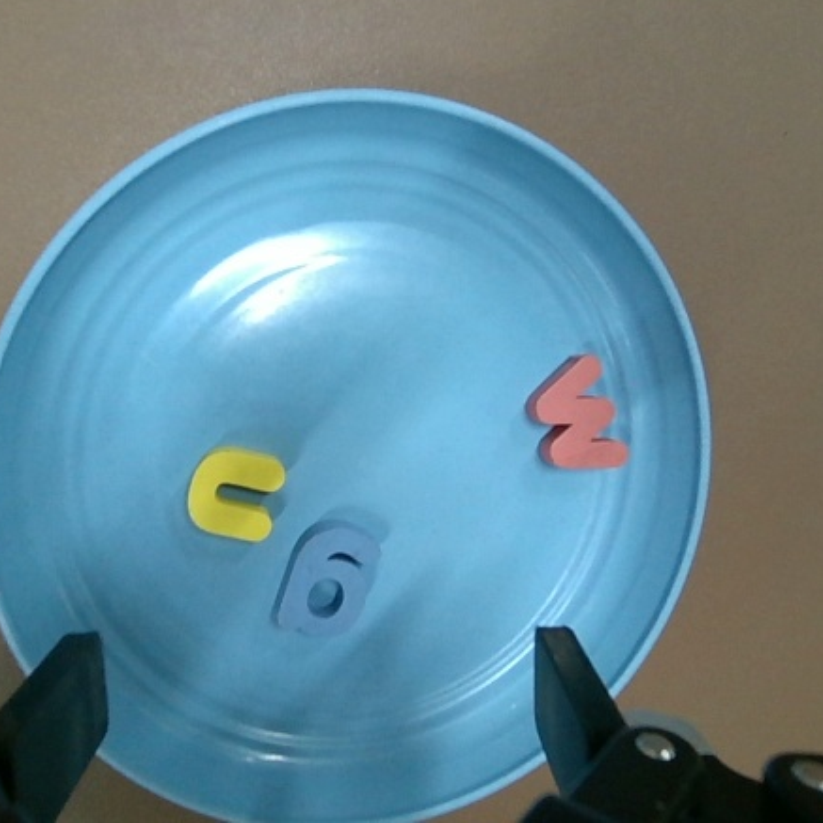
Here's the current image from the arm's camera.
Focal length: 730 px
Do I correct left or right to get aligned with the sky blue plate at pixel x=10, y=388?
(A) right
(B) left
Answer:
B
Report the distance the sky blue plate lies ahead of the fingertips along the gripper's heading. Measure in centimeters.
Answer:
1.6cm
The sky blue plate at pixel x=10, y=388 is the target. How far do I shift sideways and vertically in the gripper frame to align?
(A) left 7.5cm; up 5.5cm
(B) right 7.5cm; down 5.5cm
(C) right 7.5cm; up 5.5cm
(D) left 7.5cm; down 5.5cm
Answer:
A
